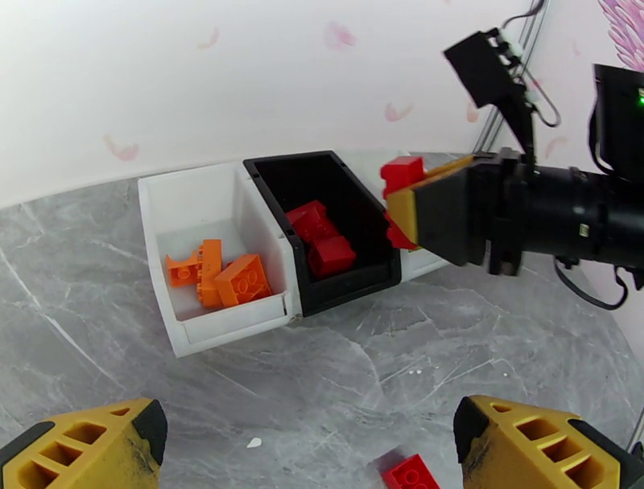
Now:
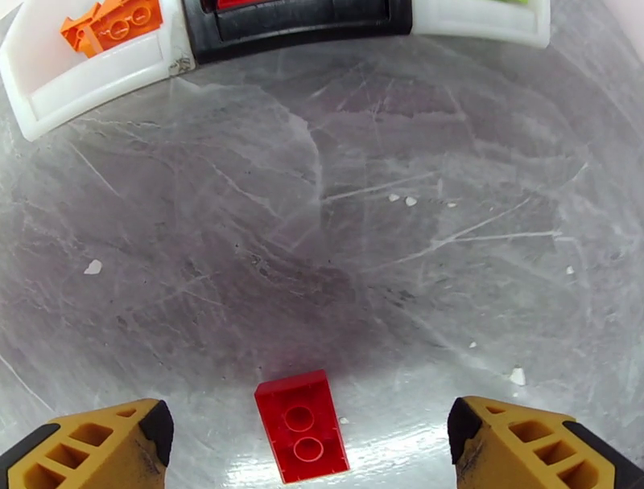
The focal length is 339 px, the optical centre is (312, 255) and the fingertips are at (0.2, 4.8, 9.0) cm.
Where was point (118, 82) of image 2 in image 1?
[257, 326]
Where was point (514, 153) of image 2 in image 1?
[459, 329]
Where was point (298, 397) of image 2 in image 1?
[408, 467]
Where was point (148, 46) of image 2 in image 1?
[276, 305]
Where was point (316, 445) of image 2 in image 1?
[424, 487]
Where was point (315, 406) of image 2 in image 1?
[417, 468]
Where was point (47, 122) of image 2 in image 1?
[198, 346]
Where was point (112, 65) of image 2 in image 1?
[253, 315]
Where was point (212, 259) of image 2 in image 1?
[335, 423]
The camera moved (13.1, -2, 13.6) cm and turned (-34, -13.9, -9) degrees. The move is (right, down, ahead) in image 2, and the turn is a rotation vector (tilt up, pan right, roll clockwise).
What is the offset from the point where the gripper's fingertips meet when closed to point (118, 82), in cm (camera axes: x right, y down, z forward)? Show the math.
Match in image 1: (257, 326)
Lens distortion: too large to triangulate
Depth by eye: about 13.7 cm
Right of the camera: about -10.3 cm
Down from the camera: about -9.2 cm
Offset = (right, down, depth) - fingertips = (-10.3, -9.2, 13.7) - (0.2, 4.8, 9.0) = (-10.5, -14.0, 4.7) cm
Between the fingers? no
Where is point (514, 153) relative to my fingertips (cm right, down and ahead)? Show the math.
Match in image 1: (459, 329)
Lens distortion: too large to triangulate
Depth by eye: about 17.4 cm
Right of the camera: about 12.7 cm
Down from the camera: about -6.4 cm
Offset = (right, down, depth) - fingertips = (12.7, -6.4, 17.4) - (0.2, 4.8, 9.0) = (12.5, -11.2, 8.4) cm
Between the fingers? no
